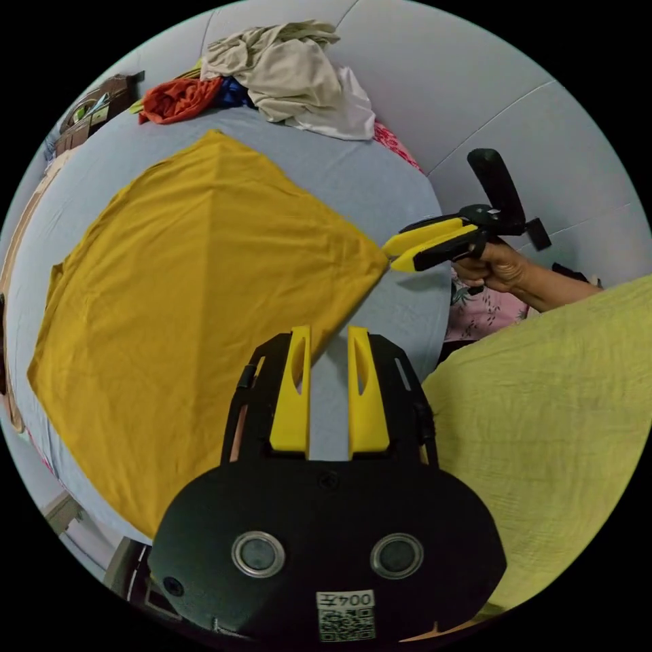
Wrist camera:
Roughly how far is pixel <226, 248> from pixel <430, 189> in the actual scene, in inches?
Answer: I'd say 21.6 in.
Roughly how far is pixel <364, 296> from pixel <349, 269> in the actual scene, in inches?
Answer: I'd say 1.8 in.
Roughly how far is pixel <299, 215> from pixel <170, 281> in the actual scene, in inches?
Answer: I'd say 8.0 in.
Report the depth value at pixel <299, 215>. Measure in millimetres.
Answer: Roughly 253 mm.
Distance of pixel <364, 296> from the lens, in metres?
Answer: Roughly 0.283 m from the viewpoint.
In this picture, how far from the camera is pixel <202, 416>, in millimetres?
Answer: Somewhere near 186 mm.
